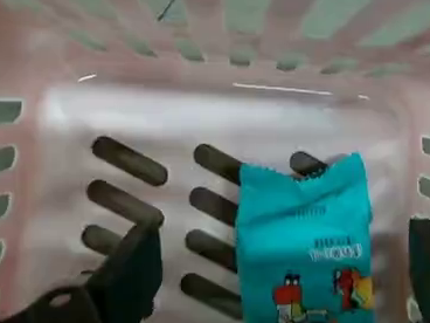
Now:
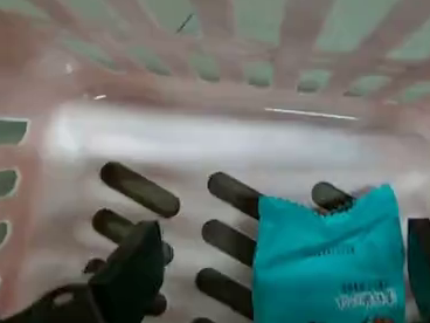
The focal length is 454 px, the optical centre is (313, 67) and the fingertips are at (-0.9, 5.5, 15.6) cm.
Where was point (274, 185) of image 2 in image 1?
[254, 154]
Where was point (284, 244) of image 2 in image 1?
[263, 206]
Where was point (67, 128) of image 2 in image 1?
[59, 105]
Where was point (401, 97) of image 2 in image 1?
[369, 76]
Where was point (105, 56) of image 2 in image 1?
[94, 41]
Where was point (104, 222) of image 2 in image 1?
[97, 190]
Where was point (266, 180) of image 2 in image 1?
[247, 149]
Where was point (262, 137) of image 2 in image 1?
[243, 110]
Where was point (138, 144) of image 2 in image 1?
[127, 119]
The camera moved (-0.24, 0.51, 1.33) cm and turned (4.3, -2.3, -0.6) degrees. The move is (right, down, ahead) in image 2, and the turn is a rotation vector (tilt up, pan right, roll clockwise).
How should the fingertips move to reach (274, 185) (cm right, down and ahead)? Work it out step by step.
In image 1: (254, 154)
Lens distortion: small
With the camera's turn undone = (254, 154) rotated by (-4.3, 2.3, 0.6) degrees = (270, 189)
Shift in x = 270 - 274 = -4 px, too small to triangulate
Estimated depth ~ 18.0 cm
Right of the camera = (x - centre x) * depth / focal length = (274 - 313) * 18.0 / 454 = -1.5 cm
Down from the camera = (y - centre y) * depth / focal length = (185 - 67) * 18.0 / 454 = 4.7 cm
From the fingertips = (right, down, depth) - fingertips = (-1.5, 4.7, 18.0) - (-0.9, 5.5, 15.6) = (-0.6, -0.8, 2.4) cm
Between the fingers? no
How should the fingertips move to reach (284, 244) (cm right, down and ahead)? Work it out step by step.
In image 1: (263, 206)
Lens distortion: small
With the camera's turn undone = (263, 206) rotated by (-4.3, 2.3, 0.6) degrees = (279, 243)
Shift in x = 279 - 284 = -5 px, too small to triangulate
Estimated depth ~ 15.5 cm
Right of the camera = (x - centre x) * depth / focal length = (284 - 313) * 15.5 / 454 = -1.0 cm
Down from the camera = (y - centre y) * depth / focal length = (244 - 67) * 15.5 / 454 = 6.0 cm
From the fingertips = (right, down, depth) - fingertips = (-1.0, 6.0, 15.5) - (-0.9, 5.5, 15.6) = (-0.1, 0.5, -0.1) cm
Between the fingers? yes
